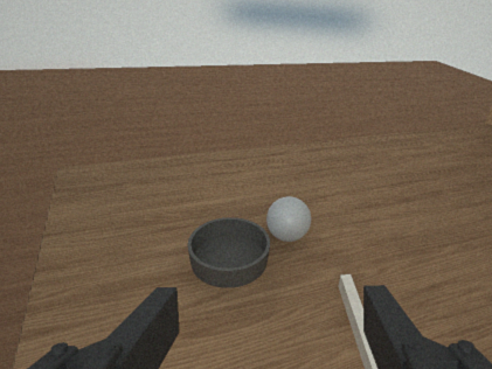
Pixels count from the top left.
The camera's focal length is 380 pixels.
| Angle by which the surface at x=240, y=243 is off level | 1° |
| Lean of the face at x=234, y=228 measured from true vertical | 4° |
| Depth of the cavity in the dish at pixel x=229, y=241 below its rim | 0.9 inches |
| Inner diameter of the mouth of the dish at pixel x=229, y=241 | 3.4 inches |
